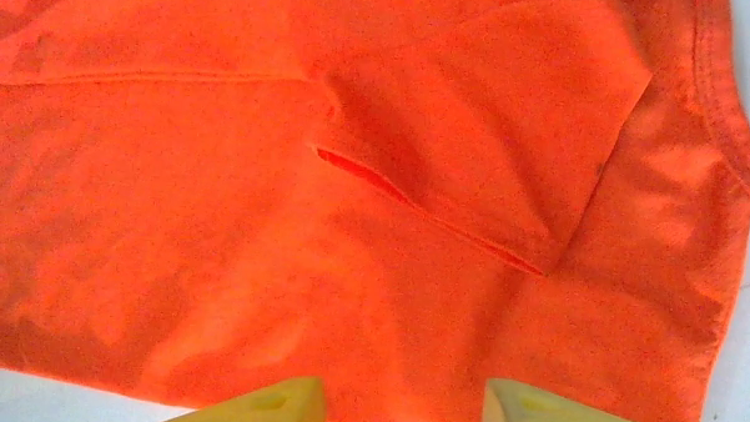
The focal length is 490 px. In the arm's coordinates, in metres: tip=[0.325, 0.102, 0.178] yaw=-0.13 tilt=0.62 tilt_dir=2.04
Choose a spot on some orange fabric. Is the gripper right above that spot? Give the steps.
Orange fabric: at (426, 162)
Going straight down, the gripper lands at: (522, 304)
Gap right in the image ≈ -0.051 m
Gap up in the image ≈ 0.074 m
Image right, in the arm's axes = (cos(yaw), sin(yaw)) = (cos(-0.13), sin(-0.13)) = (0.992, -0.130)
Image up, in the arm's axes = (-sin(yaw), cos(yaw)) = (0.130, 0.992)
Move = gap right × image right + gap up × image up = -0.051 × (0.992, -0.130) + 0.074 × (0.130, 0.992) = (-0.041, 0.080) m
New position = tip + move = (0.325, 0.102) + (-0.041, 0.080) = (0.284, 0.182) m
Length of the move = √((-0.041)² + 0.080²) = 0.090 m
Lined up (within 0.02 m)? 0.090 ≥ 0.02, so no
